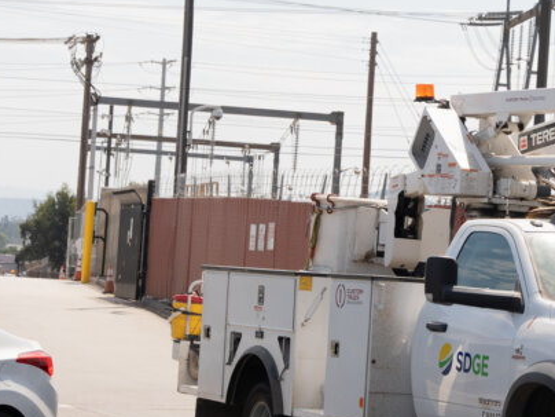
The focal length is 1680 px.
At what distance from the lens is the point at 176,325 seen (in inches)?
608

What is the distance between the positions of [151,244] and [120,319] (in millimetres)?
5473

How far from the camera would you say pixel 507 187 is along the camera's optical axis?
45.3 ft

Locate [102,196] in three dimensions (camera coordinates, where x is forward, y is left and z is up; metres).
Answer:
(49.54, 5.18, 0.36)

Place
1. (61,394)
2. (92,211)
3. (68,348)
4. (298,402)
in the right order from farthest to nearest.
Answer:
(92,211) → (68,348) → (61,394) → (298,402)

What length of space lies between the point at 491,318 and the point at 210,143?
150ft

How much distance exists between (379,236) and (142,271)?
82.7 ft

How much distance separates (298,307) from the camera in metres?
13.3

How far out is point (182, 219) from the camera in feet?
122

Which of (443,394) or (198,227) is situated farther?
(198,227)

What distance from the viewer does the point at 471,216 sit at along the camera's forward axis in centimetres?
1426

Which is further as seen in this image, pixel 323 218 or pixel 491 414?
pixel 323 218

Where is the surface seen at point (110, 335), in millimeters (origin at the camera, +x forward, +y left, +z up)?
(30639, 3050, -2310)

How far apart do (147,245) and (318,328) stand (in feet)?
87.4

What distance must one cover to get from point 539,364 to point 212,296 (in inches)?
184

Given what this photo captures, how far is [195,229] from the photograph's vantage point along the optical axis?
118ft

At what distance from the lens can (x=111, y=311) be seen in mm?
35953

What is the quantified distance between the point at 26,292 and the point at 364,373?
96.9 feet

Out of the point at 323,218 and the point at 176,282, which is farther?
the point at 176,282

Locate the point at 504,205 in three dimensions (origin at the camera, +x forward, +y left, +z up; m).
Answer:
(13.90, -1.87, 0.02)

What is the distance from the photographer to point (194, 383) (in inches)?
602

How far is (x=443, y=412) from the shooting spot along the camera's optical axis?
1182 cm

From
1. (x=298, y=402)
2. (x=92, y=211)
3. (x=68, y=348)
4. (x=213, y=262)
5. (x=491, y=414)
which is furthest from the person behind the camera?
(x=92, y=211)
